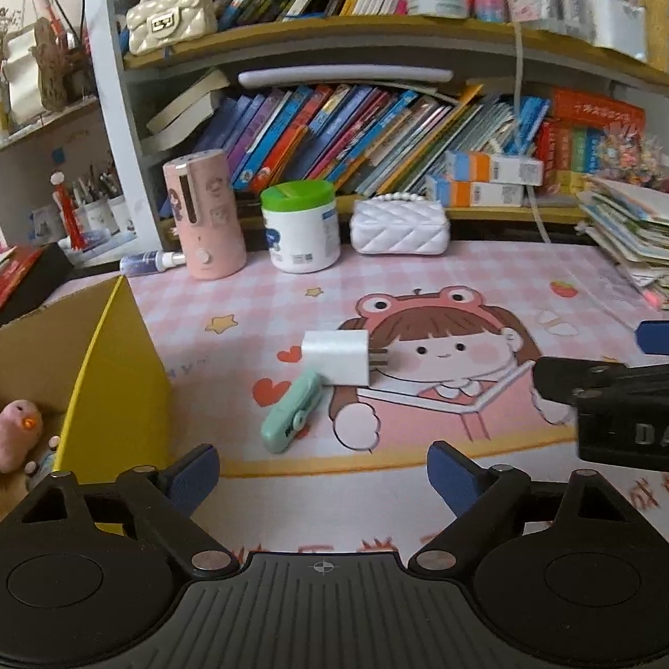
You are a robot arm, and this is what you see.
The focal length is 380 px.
If the mint green clip-like gadget tows the white quilted purse behind it, which way is the pair heading in the image, right or left?
(A) left (B) right
-> A
If this photo were rotated a quarter turn counterclockwise, would the mint green clip-like gadget end up below or above the white quilted purse?
(A) above (B) below
-> B
If the white quilted purse and the white plug charger were lined up directly in front of the lens without changing how far each is from it, which would be at least partly hidden, the white plug charger or the white quilted purse?
(A) the white plug charger (B) the white quilted purse
-> B
Which side should I shove the yellow cardboard box at pixel (119, 391) from, left or right, so it slides out of the frame across the closer side edge?
(A) left (B) right
-> B
